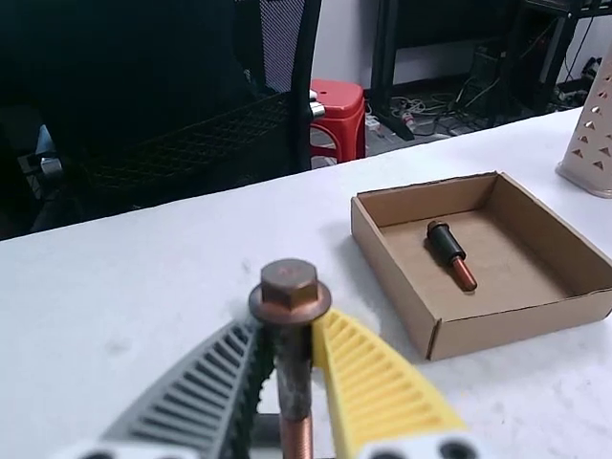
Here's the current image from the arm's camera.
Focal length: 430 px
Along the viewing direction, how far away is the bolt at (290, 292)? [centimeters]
11 cm
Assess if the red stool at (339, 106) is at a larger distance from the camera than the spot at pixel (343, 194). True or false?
True
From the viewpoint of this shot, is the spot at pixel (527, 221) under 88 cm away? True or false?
True
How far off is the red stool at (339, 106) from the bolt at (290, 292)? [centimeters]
146 cm
